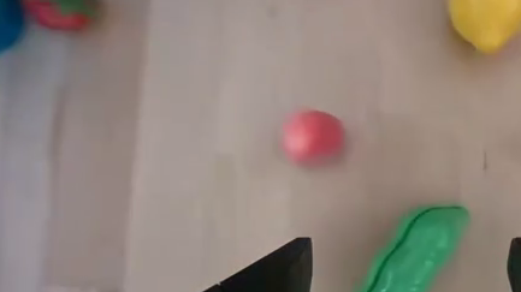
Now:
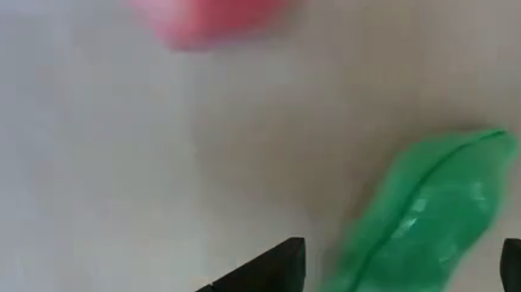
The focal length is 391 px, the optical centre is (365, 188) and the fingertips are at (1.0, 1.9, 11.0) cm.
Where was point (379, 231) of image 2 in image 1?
[388, 250]
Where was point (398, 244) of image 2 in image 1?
[399, 259]
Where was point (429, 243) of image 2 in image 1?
[417, 260]
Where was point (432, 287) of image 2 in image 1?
[419, 287]
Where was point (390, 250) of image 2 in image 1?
[394, 262]
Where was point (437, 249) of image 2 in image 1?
[421, 264]
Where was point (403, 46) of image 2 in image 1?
[396, 164]
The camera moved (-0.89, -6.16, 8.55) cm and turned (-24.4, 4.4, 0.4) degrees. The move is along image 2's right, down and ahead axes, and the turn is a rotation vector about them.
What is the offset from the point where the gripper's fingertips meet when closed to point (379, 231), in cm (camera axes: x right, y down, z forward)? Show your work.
Same point in image 1: (388, 250)
Lens distortion: small
With the camera's turn undone = (388, 250) rotated by (24.4, -4.4, -0.4) degrees = (358, 80)
Shift in y = 80 − 231 = -151 px
Pixels from centre = 80 − 188 = -108 px
Depth = (focal length × move down − pixels from centre × move ahead) / shift = (391 × (-6.16) − (-108) × 8.55) / (-151) = (-2408.56 − (-923.4)) / (-151) = -1485.16 / (-151) = 9.8 cm
Right of the camera = (x − centre x) × depth / focal length = (379 − 365) × 9.8 / 391 = 0.4 cm
Down from the camera = (y − centre y) × depth / focal length = (231 − 188) × 9.8 / 391 = 1.1 cm
From the fingertips = (right, down, depth) − fingertips = (0.4, 1.1, 9.8) − (1.0, 1.9, 11.0) = (-0.6, -0.8, -1.2) cm
Between the fingers? maybe
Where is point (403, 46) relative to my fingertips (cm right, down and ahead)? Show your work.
Same point in image 1: (396, 164)
Lens distortion: small
With the camera's turn undone = (396, 164) rotated by (24.4, -4.4, -0.4) degrees = (367, -19)
Shift in y = -19 − 46 = -65 px
Pixels from centre = -19 − 188 = -207 px
Depth = (focal length × move down − pixels from centre × move ahead) / shift = (391 × (-6.16) − (-207) × 8.55) / (-65) = (-2408.56 − (-1769.85)) / (-65) = -638.71 / (-65) = 9.8 cm
Right of the camera = (x − centre x) × depth / focal length = (403 − 365) × 9.8 / 391 = 1.0 cm
Down from the camera = (y − centre y) × depth / focal length = (46 − 188) × 9.8 / 391 = -3.6 cm
From the fingertips = (right, down, depth) − fingertips = (1.0, -3.6, 9.8) − (1.0, 1.9, 11.0) = (0.0, -5.5, -1.2) cm
Between the fingers? no
